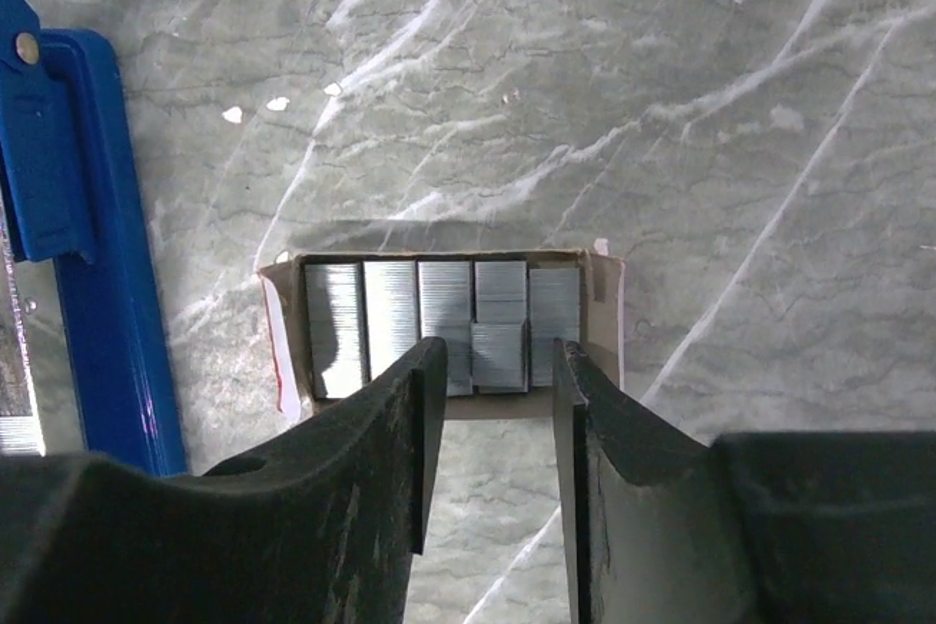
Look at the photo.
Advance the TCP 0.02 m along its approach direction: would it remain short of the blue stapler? no
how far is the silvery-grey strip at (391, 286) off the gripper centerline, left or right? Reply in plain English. Best guess: 0.026 m to the left.
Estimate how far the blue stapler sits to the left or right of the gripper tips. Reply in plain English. Roughly 0.092 m to the left.
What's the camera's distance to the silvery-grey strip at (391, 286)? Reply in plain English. Maybe 0.150 m.
